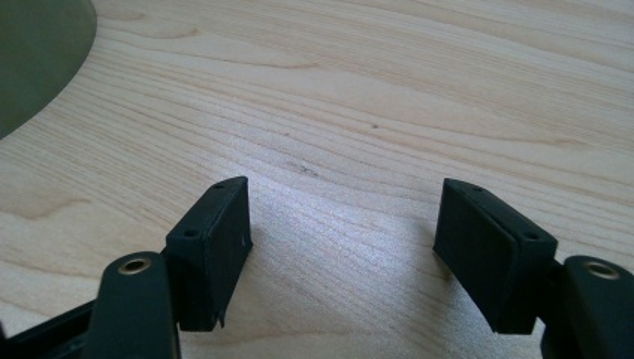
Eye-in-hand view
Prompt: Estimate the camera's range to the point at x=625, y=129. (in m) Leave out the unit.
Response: 0.134

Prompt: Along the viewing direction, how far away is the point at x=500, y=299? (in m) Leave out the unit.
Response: 0.068

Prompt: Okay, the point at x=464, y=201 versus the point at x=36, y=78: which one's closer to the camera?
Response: point at x=464, y=201

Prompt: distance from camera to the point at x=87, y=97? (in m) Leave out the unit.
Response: 0.142

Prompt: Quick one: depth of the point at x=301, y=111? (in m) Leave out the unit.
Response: 0.138

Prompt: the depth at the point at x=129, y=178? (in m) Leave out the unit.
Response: 0.122

